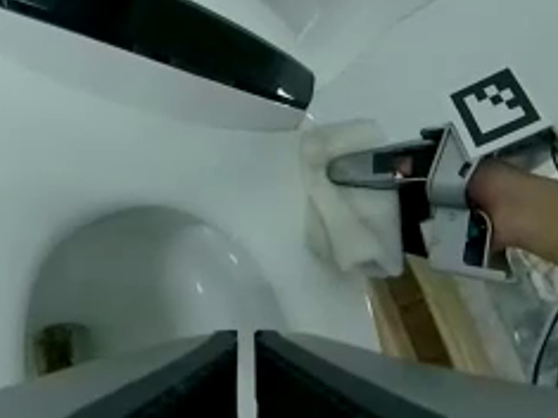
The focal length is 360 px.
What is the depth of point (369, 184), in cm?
30.3
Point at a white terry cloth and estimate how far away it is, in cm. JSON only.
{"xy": [350, 224], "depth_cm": 31.6}
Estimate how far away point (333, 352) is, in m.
0.093
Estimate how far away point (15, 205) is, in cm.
16.9
